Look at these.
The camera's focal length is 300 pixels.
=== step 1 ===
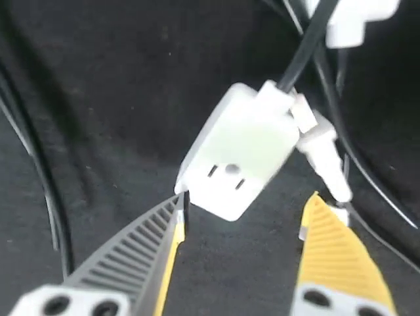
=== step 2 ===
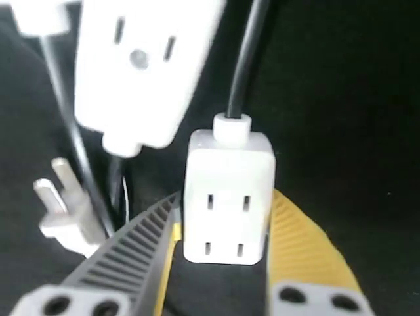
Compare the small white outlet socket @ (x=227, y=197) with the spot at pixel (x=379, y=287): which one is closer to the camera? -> the small white outlet socket @ (x=227, y=197)
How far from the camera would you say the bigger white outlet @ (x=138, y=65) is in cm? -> 7.4 cm
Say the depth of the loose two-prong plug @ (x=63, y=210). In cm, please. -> 10.4 cm
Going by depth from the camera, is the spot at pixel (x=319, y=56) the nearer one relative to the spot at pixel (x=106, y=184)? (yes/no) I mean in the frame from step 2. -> yes
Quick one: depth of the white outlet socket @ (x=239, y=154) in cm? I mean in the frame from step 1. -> 11.0 cm
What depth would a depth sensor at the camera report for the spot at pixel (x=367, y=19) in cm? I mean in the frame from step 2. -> 8.7 cm
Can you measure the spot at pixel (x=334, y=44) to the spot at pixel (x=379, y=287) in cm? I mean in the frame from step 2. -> 13.3 cm
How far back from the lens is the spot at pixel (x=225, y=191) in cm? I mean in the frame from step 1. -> 11.7 cm
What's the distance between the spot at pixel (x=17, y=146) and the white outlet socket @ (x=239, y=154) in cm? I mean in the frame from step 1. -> 9.6 cm
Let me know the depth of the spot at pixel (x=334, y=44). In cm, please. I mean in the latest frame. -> 9.0 cm
